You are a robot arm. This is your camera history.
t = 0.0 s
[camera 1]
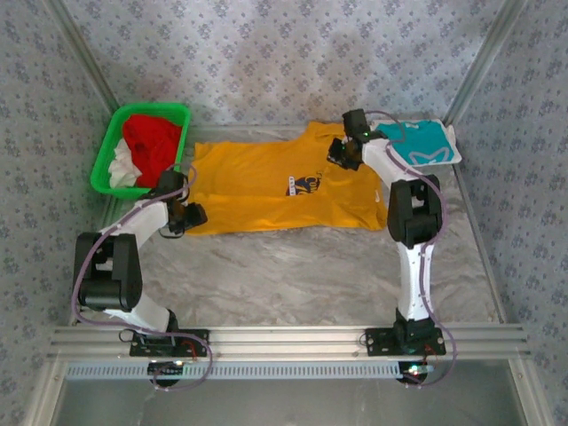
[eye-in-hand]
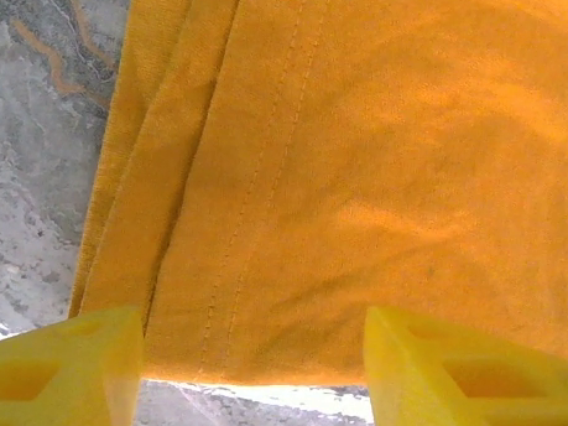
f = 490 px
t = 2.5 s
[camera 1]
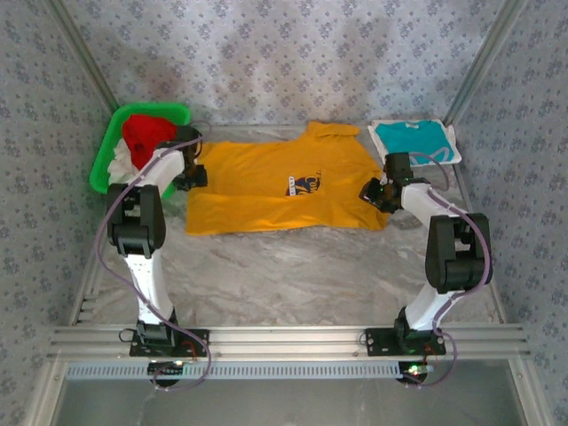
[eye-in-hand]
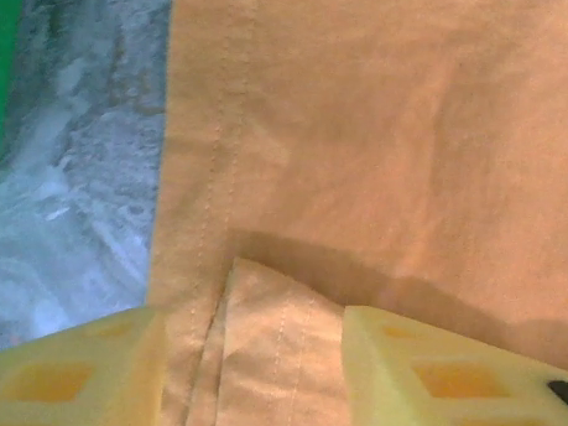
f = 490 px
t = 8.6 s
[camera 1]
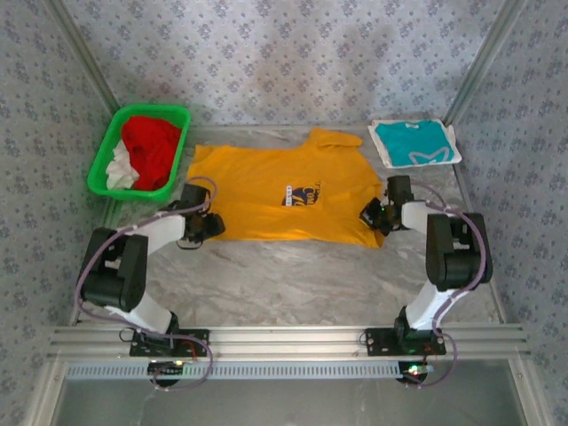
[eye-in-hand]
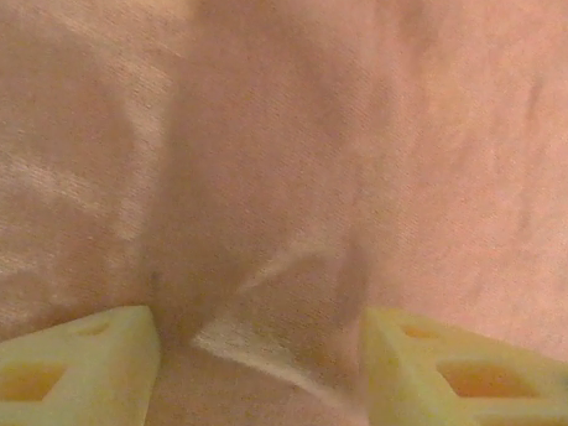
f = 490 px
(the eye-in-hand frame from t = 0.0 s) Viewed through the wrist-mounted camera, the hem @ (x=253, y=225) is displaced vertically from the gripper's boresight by 0.4 centimeters up.
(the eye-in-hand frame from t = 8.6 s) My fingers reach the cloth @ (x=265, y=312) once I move 0.2 centimeters right, 0.1 centimeters up and 0.4 centimeters forward.
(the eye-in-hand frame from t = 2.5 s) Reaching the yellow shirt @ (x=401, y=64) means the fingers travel 4.0 centimeters right, 3.6 centimeters up and 6.0 centimeters forward.
